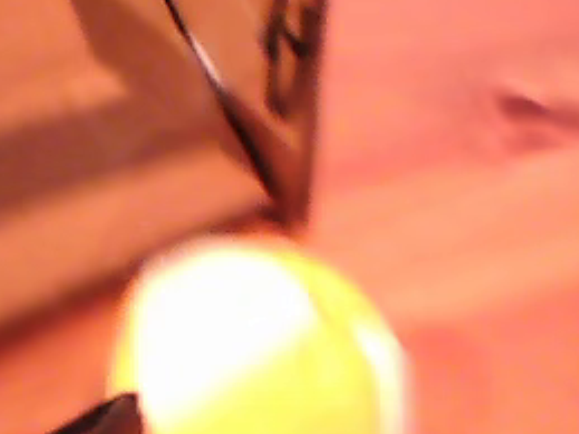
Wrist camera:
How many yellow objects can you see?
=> Just one
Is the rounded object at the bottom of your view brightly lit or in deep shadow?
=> It is brightly lit, with part of it washed out to white.
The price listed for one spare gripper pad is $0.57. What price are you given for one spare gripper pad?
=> One spare gripper pad is priced at $0.57.
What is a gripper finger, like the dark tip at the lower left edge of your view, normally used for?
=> It is normally used for grasping and holding objects.
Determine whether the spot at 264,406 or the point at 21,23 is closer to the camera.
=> The spot at 264,406 is closer.
